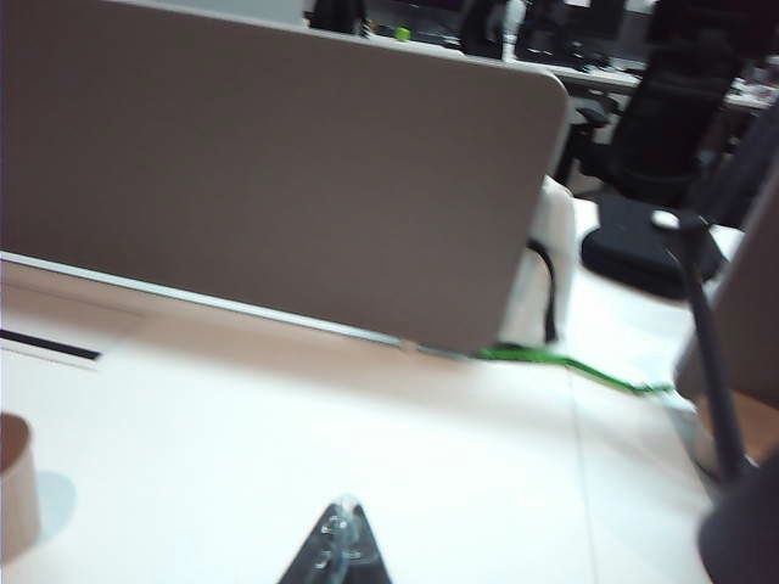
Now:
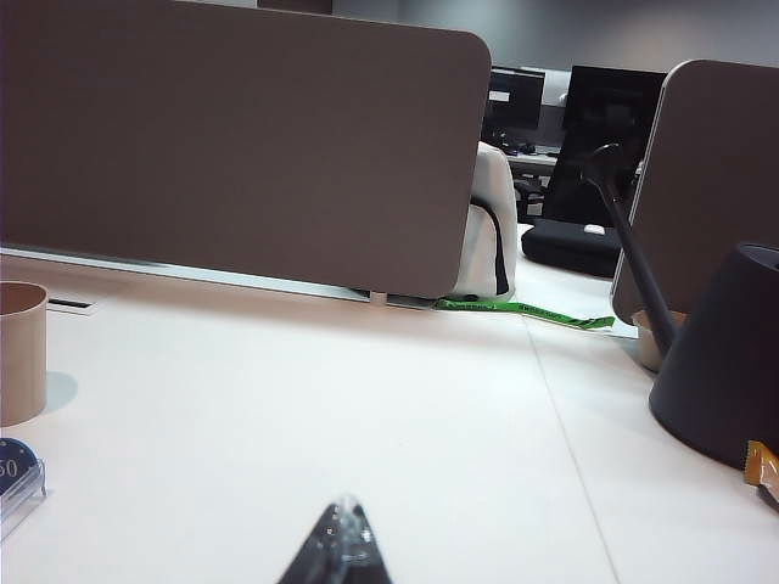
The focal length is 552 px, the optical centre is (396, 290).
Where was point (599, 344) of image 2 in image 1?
[651, 423]
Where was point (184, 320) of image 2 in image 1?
[196, 379]
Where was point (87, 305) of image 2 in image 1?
[95, 355]
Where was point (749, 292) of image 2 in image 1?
out of view
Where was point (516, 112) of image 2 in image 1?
[595, 20]
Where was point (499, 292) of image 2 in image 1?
[546, 340]
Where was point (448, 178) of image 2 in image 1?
[499, 233]
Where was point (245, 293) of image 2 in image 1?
[266, 331]
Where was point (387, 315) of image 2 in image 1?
[417, 370]
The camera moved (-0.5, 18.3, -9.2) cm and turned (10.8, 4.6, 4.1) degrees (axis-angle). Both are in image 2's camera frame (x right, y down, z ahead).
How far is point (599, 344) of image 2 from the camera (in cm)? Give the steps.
Match in image 1: (651, 423)
Lens distortion: small
Without the rotation = (651, 423) rotated by (-10.8, -4.6, -4.1) degrees = (626, 515)
Disparity in y = 515 − 344 = 171 px
Pixels from centre = 515 − 290 = 225 px
Depth = (focal length × move down − pixels from centre × move ahead) ÷ disparity = (552 × 18.3 − 225 × (-9.2)) ÷ 171 = (10101.6 − (-2070)) ÷ 171 = 12171.6 ÷ 171 = 71.2 cm
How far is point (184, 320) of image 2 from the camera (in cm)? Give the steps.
Match in image 1: (196, 379)
Lens distortion: small
Without the rotation = (196, 379) rotated by (-10.8, -4.6, -4.1) degrees = (143, 513)
Disparity in y = 513 − 320 = 193 px
Pixels from centre = 513 − 290 = 223 px
Depth = (focal length × move down − pixels from centre × move ahead) ÷ disparity = (552 × 18.3 − 223 × (-9.2)) ÷ 193 = (10101.6 − (-2051.6)) ÷ 193 = 12153.2 ÷ 193 = 63.0 cm
